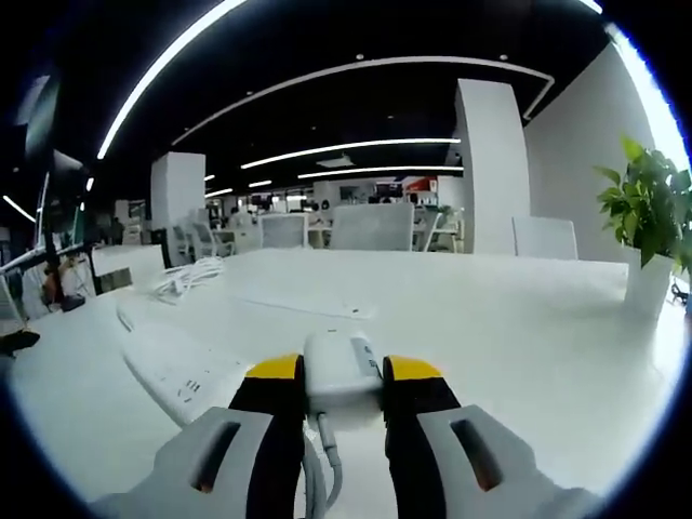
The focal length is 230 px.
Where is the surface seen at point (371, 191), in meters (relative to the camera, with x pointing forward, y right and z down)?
(4.426, 0.527, -1.326)

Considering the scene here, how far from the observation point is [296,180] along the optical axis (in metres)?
4.602

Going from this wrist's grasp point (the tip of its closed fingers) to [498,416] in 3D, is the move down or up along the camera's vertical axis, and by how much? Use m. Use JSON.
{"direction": "down", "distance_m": 0.077}

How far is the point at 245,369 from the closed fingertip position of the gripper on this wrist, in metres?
0.121

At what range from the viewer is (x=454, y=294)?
407 mm

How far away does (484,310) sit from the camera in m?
0.325

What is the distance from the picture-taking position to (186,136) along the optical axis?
3172 millimetres

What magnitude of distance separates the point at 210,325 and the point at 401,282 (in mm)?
399

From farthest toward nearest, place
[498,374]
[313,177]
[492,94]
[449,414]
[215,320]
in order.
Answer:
[313,177], [492,94], [215,320], [498,374], [449,414]

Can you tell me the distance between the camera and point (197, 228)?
2818 mm

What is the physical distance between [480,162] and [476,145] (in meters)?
0.213

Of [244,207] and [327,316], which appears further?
[244,207]

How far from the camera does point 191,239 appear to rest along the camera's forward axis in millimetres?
3152

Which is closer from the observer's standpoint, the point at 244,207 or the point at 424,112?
the point at 424,112

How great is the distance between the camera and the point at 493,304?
13.56 inches

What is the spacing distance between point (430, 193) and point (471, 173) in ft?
6.071

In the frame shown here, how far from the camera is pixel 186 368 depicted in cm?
15.5

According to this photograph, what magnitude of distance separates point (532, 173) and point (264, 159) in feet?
16.184

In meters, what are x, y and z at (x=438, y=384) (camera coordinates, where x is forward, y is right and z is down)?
(0.076, 0.037, 0.051)

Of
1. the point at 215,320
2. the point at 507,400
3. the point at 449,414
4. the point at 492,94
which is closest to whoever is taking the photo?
the point at 449,414

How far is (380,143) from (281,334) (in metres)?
4.468

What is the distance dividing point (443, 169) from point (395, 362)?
478.4cm

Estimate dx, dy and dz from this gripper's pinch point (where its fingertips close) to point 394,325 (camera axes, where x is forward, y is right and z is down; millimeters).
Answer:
(182, 58, 41)

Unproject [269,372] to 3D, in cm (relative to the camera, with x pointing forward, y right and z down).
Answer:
(8.6, -3.2, 4.9)

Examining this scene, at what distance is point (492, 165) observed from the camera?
2050mm

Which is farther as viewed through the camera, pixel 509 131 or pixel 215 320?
pixel 509 131

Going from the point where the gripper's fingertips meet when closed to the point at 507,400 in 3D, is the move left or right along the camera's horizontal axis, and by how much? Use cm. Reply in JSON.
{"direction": "right", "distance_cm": 13.6}
